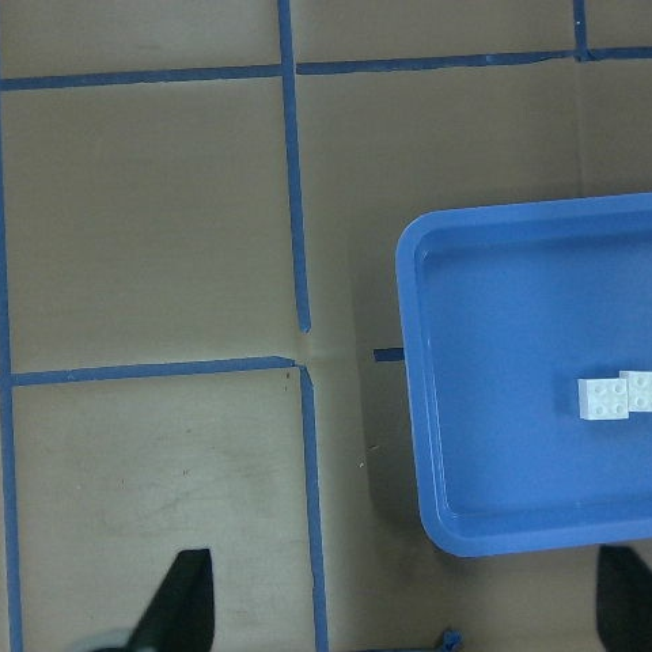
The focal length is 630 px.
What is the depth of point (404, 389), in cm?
51.1
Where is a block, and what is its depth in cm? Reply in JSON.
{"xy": [602, 397], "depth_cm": 49.3}
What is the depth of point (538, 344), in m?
0.51
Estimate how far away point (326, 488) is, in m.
0.51
